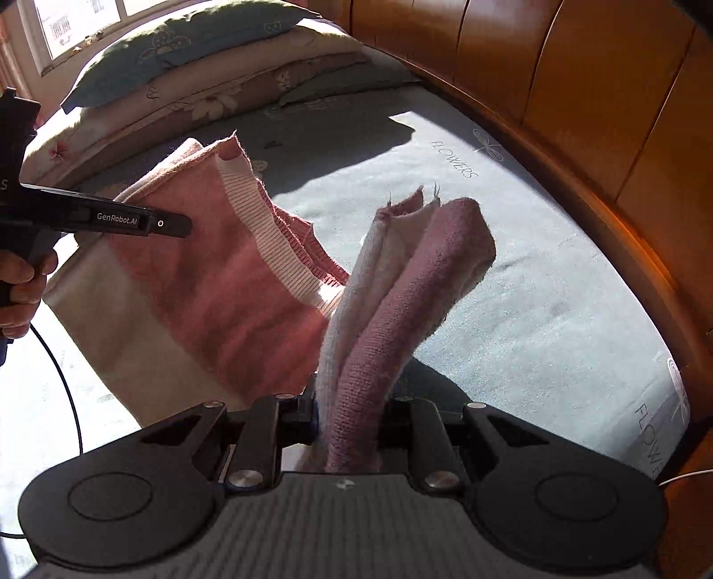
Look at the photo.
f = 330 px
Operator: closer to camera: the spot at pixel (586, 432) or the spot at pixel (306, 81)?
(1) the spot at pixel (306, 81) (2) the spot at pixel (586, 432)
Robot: (2) the spot at pixel (586, 432)
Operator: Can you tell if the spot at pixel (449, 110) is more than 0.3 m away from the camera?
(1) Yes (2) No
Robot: (1) Yes
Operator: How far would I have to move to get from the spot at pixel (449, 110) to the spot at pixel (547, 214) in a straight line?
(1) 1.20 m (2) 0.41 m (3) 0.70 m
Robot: (2) 0.41 m
